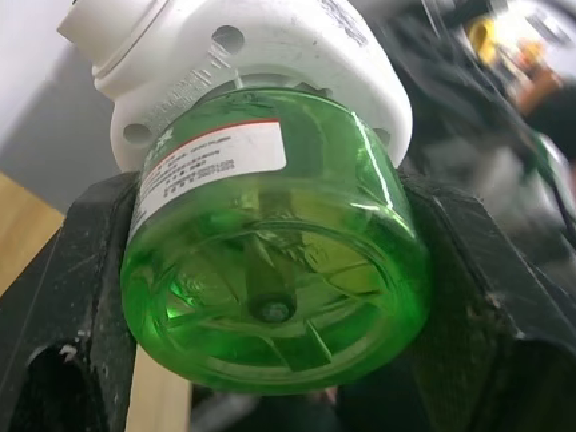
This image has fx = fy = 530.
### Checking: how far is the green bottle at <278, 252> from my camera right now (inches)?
Roughly 2.6 in

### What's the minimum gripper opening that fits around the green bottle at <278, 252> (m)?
Roughly 0.038 m

